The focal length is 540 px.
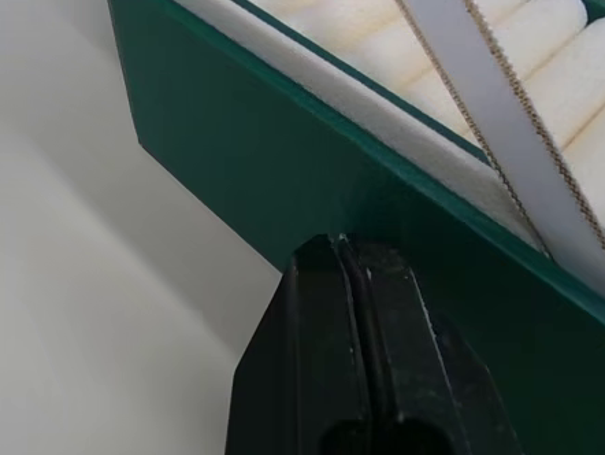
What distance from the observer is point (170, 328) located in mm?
123

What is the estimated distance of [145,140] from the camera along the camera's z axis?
0.479 ft

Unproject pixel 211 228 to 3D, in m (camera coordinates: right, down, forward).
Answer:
(-0.023, 0.000, 0.138)

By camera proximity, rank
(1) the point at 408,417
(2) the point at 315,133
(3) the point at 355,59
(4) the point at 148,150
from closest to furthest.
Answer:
(1) the point at 408,417
(2) the point at 315,133
(3) the point at 355,59
(4) the point at 148,150

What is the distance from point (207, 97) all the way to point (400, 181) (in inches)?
1.90

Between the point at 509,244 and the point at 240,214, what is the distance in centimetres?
7.0

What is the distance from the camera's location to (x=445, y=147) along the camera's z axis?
3.18 inches

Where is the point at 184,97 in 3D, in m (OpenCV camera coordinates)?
(-0.026, -0.029, 0.118)

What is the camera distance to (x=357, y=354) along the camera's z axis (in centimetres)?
6.3

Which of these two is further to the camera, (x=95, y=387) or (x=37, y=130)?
(x=37, y=130)

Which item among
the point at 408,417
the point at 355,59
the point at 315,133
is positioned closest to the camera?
the point at 408,417

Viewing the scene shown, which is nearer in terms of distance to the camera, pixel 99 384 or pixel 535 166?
pixel 535 166

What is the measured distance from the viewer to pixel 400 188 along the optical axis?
0.09 metres

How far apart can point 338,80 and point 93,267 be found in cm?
7.7

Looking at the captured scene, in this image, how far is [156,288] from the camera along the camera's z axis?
12.8 centimetres

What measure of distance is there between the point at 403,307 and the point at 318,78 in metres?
0.04

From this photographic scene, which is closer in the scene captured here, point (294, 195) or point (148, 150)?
point (294, 195)

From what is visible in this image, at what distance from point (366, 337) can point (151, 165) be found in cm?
10.0

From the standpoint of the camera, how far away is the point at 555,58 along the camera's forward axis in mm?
131

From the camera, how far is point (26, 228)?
0.13m

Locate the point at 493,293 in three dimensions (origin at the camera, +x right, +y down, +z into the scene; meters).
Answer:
(0.029, 0.010, 0.082)

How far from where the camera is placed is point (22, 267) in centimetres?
12.8

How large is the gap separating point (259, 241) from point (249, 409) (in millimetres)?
71
